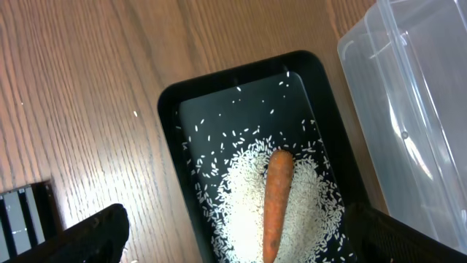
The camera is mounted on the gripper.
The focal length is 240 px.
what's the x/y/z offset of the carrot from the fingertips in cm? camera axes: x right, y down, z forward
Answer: (5.1, -0.2, 16.4)
